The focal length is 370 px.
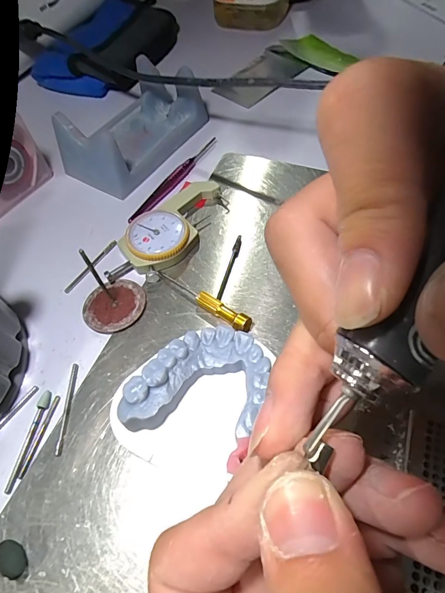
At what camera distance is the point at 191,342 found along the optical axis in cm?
16.3

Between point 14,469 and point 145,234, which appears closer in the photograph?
point 14,469

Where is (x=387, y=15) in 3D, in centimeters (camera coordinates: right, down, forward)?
(17.3, -29.4, 38.6)

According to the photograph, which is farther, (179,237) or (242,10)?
(242,10)

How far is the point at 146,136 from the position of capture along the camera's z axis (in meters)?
0.282

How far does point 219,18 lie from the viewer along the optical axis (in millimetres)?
402

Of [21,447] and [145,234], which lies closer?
[21,447]

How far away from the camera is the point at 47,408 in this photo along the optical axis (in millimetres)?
178

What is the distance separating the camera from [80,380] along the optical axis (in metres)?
0.186

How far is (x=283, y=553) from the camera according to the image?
0.073m

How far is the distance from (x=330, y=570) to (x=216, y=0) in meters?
0.472

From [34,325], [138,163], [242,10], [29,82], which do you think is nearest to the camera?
[34,325]

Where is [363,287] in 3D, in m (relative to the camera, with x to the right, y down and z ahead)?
(0.027, -0.002, 0.071)

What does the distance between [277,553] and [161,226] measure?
183 mm

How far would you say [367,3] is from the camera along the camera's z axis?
40.2 centimetres

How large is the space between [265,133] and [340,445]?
25.9 centimetres

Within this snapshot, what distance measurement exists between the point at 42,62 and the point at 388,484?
415 mm

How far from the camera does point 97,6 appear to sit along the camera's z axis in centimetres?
38.4

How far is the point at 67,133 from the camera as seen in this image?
0.803ft

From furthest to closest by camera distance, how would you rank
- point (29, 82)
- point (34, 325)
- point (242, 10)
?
point (242, 10), point (29, 82), point (34, 325)

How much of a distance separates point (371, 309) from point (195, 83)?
24.1 cm

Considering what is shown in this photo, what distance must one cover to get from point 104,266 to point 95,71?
8.01 inches

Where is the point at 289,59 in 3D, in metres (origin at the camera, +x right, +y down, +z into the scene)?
(0.061, -0.218, 0.338)
